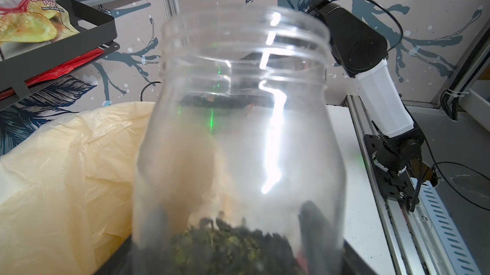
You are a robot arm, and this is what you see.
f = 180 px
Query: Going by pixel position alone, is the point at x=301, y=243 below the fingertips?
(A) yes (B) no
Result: A
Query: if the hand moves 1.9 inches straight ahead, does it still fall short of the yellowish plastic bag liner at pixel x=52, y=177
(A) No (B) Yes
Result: B
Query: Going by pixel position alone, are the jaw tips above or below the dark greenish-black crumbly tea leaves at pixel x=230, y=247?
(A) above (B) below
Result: A
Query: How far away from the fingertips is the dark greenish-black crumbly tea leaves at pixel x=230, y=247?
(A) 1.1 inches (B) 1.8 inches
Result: A
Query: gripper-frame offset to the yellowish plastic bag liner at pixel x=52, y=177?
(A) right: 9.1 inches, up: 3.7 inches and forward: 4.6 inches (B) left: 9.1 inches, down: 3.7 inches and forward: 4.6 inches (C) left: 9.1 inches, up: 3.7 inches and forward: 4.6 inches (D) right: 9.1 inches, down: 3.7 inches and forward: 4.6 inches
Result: B
